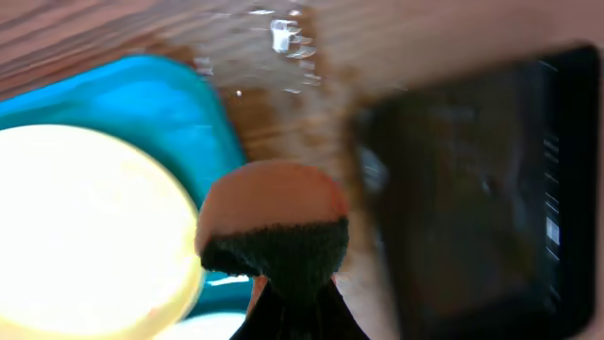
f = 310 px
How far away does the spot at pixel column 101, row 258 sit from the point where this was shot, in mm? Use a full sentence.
The distance from the camera to the spot at pixel column 101, row 258 is 239 millimeters.
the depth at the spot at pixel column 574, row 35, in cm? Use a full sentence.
The camera sees the spot at pixel column 574, row 35 at a depth of 25.3 centimeters.
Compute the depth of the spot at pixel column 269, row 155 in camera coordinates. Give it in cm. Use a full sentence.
From the viewpoint of this photo, the spot at pixel column 269, row 155 is 24.3 centimeters away.
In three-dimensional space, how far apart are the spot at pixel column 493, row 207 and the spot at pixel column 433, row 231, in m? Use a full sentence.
The actual distance between the spot at pixel column 493, row 207 and the spot at pixel column 433, row 231 is close to 0.060 meters.
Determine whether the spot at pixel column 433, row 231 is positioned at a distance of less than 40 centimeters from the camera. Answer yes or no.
yes
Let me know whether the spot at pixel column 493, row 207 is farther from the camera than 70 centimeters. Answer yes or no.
no
